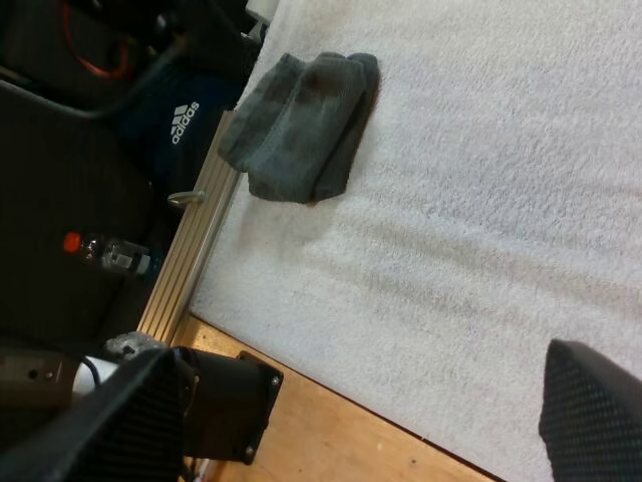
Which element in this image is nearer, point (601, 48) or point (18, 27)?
point (601, 48)

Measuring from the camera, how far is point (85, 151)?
180.2cm

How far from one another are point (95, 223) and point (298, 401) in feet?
4.812

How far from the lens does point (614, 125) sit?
1.416ft

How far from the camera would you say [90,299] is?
1.941 metres

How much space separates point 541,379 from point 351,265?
230 mm

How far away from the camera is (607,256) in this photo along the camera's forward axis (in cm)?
40.7

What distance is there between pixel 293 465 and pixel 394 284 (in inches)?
7.99

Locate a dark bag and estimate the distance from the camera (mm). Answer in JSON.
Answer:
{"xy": [176, 131], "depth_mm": 1771}

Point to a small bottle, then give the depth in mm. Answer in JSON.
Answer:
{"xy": [106, 252], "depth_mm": 1935}

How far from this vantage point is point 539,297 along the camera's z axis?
436mm

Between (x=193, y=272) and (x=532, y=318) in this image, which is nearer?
(x=532, y=318)

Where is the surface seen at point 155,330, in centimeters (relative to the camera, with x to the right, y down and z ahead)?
(-24.8, 11.4, 88.0)

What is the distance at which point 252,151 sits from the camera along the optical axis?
29.95 inches

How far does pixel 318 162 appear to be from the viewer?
664mm

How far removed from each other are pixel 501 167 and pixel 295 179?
25.4 centimetres

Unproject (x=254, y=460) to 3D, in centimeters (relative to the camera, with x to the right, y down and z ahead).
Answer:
(-7.6, 21.5, 63.2)

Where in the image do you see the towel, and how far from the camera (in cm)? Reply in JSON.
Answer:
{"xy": [301, 127], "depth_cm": 69.6}

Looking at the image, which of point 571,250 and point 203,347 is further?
point 203,347

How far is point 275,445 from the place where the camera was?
24.25 inches
